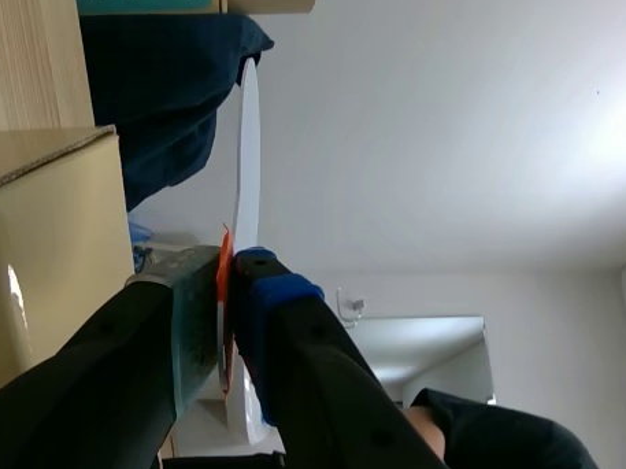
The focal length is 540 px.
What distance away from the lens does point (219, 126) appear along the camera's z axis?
146.7cm

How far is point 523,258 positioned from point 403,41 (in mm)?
1416

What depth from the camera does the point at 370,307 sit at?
2.50 meters

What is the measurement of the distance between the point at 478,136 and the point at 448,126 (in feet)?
0.34

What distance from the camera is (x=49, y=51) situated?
1.221 ft

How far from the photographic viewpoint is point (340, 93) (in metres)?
1.36

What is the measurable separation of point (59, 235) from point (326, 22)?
3.630 ft

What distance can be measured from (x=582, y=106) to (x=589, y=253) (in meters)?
1.04

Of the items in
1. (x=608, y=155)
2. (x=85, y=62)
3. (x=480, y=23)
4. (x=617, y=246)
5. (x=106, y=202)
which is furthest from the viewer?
(x=617, y=246)

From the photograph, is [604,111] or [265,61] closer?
[265,61]

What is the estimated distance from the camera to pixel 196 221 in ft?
6.47

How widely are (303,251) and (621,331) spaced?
1436 mm

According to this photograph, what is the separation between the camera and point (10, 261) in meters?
0.13

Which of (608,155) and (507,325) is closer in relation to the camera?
(608,155)

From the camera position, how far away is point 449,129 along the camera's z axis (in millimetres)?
1501

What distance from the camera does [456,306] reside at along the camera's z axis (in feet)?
8.11

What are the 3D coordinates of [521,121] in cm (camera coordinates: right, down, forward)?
(55.4, -30.1, 147.2)

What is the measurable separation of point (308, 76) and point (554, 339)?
1.75 m

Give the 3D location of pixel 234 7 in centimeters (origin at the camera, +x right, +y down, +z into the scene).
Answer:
(-8.1, -23.3, 55.4)

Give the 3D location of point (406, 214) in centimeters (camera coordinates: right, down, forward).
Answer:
(33.2, -7.0, 195.8)

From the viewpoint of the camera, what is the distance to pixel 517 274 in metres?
2.50

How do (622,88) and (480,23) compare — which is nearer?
(480,23)

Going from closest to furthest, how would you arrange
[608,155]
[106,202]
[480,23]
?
[106,202]
[480,23]
[608,155]
